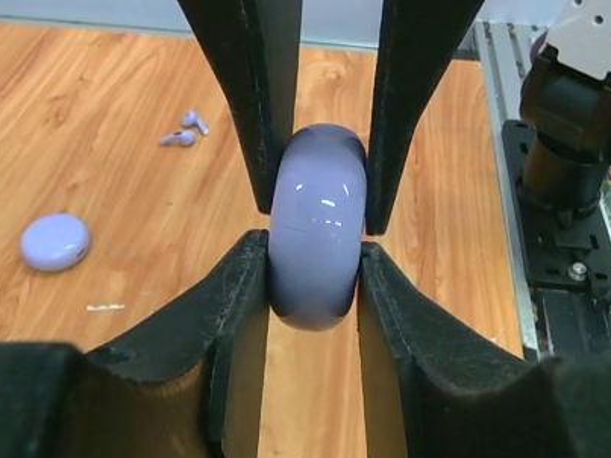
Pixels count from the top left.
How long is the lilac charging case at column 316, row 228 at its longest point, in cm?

It comes to about 4.6 centimeters.

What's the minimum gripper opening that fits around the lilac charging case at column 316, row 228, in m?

That'd be about 0.020 meters.

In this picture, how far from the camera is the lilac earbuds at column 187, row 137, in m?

Looks like 0.555 meters.

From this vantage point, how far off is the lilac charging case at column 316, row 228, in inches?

Somewhere near 4.8 inches.

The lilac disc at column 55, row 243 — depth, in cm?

43.8 centimeters, roughly.

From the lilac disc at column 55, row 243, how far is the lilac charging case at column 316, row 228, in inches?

Roughly 14.7 inches in a straight line.

